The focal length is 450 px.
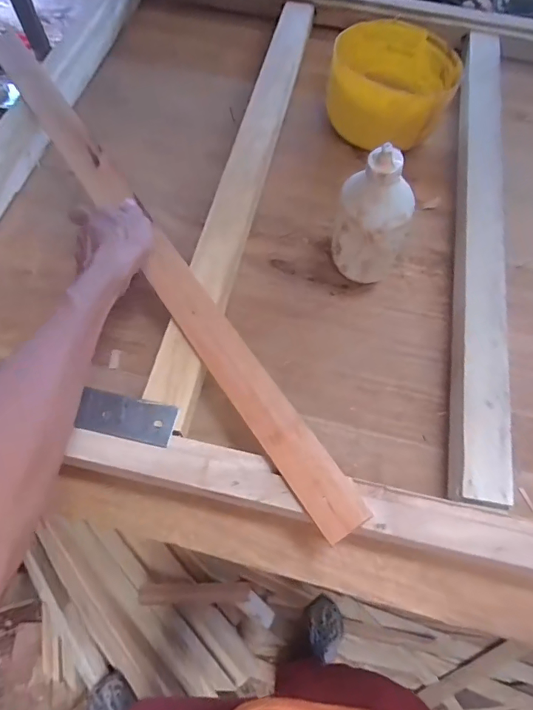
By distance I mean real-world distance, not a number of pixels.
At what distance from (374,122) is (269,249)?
0.20 meters

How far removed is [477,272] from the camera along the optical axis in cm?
49.3

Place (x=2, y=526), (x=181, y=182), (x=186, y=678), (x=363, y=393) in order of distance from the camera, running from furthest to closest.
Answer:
(x=186, y=678) > (x=181, y=182) > (x=363, y=393) > (x=2, y=526)

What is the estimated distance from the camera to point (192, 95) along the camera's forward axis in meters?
0.68

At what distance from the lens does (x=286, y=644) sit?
1.26 m

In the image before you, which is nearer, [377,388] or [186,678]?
[377,388]

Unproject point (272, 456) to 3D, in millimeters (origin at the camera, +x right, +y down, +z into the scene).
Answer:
(6, 87, 390)

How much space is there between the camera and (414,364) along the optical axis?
0.48m

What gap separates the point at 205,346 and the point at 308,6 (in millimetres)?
643

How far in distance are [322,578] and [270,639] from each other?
1072 millimetres

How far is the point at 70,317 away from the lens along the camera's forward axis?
31.8cm

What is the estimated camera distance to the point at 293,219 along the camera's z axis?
573 mm

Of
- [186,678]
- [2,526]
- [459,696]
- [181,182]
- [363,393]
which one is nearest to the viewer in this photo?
[2,526]

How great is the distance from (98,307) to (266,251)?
256 millimetres

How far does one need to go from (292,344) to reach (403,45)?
488mm

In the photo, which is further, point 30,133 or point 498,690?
point 498,690

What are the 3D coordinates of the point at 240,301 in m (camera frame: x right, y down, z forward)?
(-0.030, -0.062, 0.516)

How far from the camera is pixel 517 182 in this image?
0.65 m

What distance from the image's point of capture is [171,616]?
1.15 metres

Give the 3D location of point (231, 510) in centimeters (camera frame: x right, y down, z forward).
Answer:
(-3.2, 14.2, 41.3)

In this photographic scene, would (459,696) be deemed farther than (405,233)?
Yes

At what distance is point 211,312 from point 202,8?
0.62 meters

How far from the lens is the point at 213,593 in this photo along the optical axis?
120.1cm
